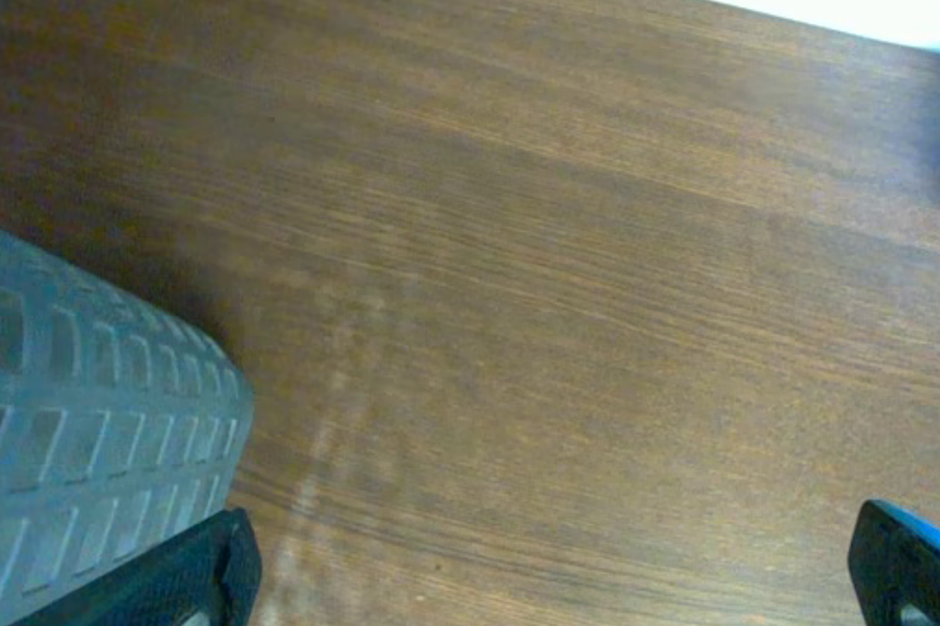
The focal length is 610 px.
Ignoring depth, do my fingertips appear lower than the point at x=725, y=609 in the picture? no
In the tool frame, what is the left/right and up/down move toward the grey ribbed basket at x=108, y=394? left 168 mm, then down 50 mm
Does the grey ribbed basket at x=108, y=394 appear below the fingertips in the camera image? no
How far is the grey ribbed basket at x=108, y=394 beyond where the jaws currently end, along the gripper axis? 118 mm
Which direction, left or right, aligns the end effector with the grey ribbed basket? left
